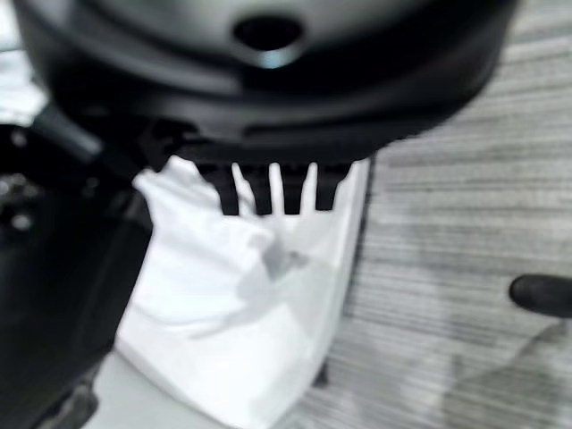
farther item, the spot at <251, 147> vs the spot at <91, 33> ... The spot at <251, 147>
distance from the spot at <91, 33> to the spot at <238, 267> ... 21.0cm
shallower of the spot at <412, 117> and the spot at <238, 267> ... The spot at <412, 117>
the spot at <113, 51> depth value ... 4.2cm
